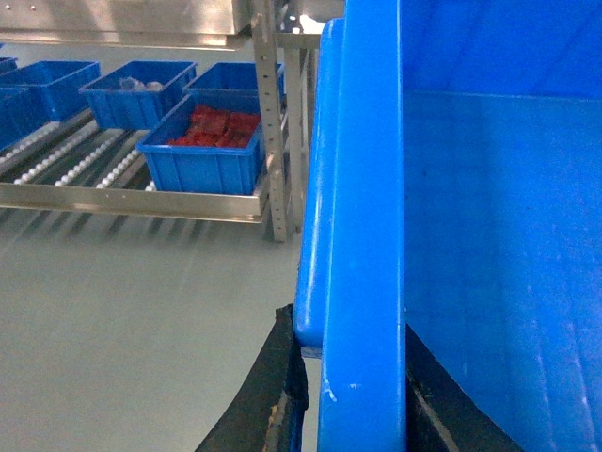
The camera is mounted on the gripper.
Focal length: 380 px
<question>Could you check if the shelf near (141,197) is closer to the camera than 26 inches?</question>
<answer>no</answer>
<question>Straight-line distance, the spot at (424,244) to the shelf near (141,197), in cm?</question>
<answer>approximately 111.8 centimetres</answer>
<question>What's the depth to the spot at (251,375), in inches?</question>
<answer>approximately 2.8 inches</answer>
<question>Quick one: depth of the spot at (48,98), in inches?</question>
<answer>approximately 60.9 inches</answer>
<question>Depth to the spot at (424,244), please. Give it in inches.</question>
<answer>approximately 9.5 inches</answer>
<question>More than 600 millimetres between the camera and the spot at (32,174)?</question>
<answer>yes</answer>
